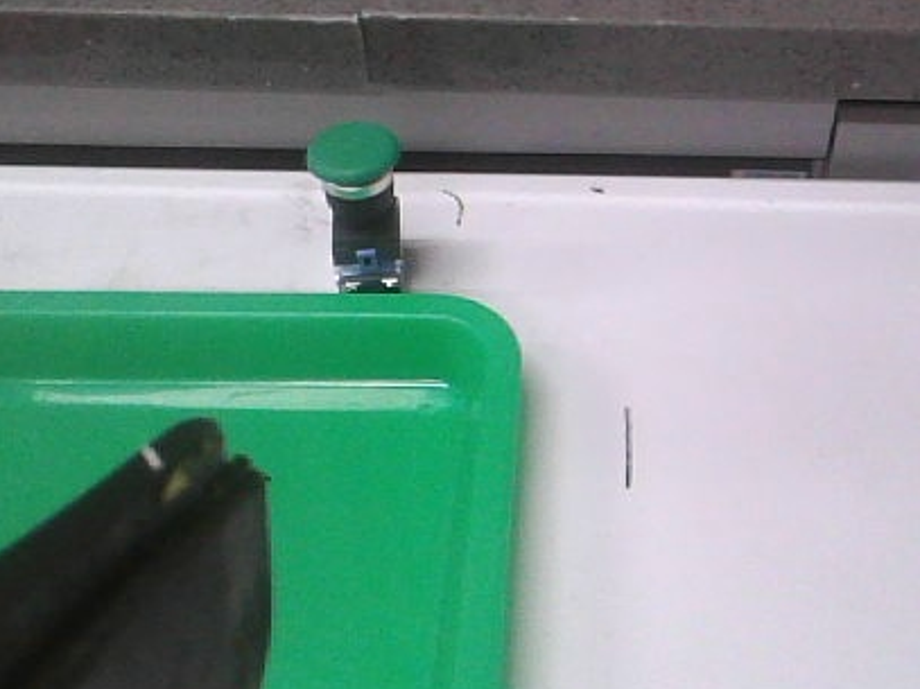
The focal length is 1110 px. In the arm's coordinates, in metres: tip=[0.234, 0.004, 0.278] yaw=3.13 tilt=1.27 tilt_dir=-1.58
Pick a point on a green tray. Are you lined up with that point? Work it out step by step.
Green tray: at (374, 403)
Going straight down, the gripper lands: below the picture
Gap right in the picture ≈ -0.099 m
Gap up in the picture ≈ 0.231 m
Picture right, in the arm's axes = (cos(yaw), sin(yaw)) = (cos(3.13), sin(3.13)) = (-1.000, 0.012)
Picture up, in the arm's axes = (-sin(yaw), cos(yaw)) = (-0.012, -1.000)
Move = gap right × picture right + gap up × picture up = -0.099 × (-1.000, 0.012) + 0.231 × (-0.012, -1.000) = (0.096, -0.232) m
New position = tip + move = (0.234, 0.004) + (0.096, -0.232) = (0.330, -0.228) m
Length of the move = √(0.096² + (-0.232)²) = 0.251 m
Lined up (within 0.02 m)? 0.251 ≥ 0.02, so no
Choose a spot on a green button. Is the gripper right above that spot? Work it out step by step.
Green button: at (353, 154)
Going straight down, the gripper lands: below the picture
Gap right in the picture ≈ -0.106 m
Gap up in the picture ≈ 0.298 m
Picture right, in the arm's axes = (cos(yaw), sin(yaw)) = (cos(3.13), sin(3.13)) = (-1.000, 0.012)
Picture up, in the arm's axes = (-sin(yaw), cos(yaw)) = (-0.012, -1.000)
Move = gap right × picture right + gap up × picture up = -0.106 × (-1.000, 0.012) + 0.298 × (-0.012, -1.000) = (0.102, -0.299) m
New position = tip + move = (0.234, 0.004) + (0.102, -0.299) = (0.336, -0.295) m
Length of the move = √(0.102² + (-0.299)²) = 0.316 m
Lined up (within 0.02 m)? 0.316 ≥ 0.02, so no
